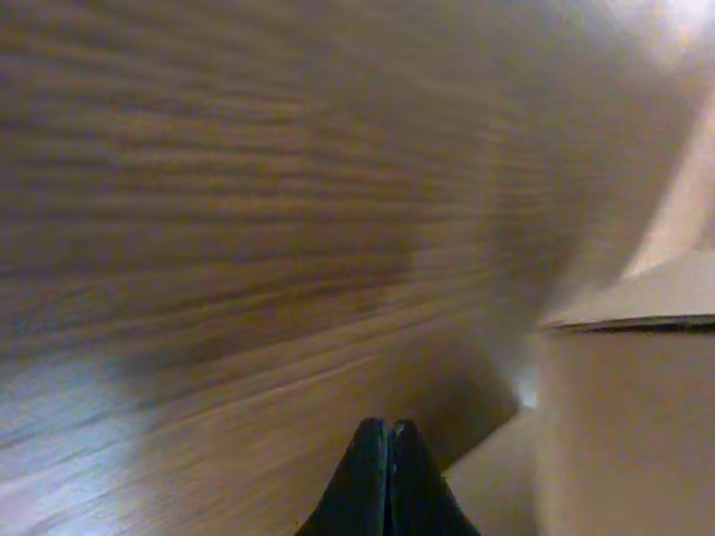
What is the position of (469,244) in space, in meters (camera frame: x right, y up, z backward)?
(0.034, 0.007, -0.144)

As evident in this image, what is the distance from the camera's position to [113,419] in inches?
3.16

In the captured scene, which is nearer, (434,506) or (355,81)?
(434,506)

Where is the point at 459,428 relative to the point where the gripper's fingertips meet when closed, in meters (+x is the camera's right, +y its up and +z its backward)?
(0.039, -0.037, -0.115)

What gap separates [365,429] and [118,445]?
0.136 feet

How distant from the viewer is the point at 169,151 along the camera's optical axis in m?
0.07

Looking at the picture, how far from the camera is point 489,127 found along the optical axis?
12.3cm

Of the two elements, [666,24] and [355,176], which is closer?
[355,176]

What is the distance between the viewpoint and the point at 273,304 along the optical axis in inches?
3.75

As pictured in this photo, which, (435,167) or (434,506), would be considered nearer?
(434,506)

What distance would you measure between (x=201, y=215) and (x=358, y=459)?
0.146 feet

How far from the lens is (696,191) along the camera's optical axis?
1.408ft

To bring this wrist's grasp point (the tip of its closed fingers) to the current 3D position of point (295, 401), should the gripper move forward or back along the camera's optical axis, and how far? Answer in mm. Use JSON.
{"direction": "forward", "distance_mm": 19}

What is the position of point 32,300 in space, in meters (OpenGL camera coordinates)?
(-0.041, -0.004, -0.064)

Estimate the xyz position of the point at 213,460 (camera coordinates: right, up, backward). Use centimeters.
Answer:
(-3.0, -4.0, -10.2)

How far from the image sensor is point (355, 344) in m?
0.12

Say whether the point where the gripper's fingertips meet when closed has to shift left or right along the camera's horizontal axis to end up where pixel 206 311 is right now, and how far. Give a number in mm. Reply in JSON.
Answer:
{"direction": "left", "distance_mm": 32}

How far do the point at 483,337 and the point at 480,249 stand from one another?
49mm

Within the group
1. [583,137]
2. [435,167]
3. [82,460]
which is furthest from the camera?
[583,137]

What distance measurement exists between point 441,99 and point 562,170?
87 mm

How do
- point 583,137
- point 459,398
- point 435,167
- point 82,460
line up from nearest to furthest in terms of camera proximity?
point 82,460, point 435,167, point 583,137, point 459,398

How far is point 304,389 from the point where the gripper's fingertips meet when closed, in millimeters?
28

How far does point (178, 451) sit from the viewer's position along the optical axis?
0.308ft

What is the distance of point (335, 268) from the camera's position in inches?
4.10

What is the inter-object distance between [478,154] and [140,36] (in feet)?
0.29

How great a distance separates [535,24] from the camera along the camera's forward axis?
11.9cm

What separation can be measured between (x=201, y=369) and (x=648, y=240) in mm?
366
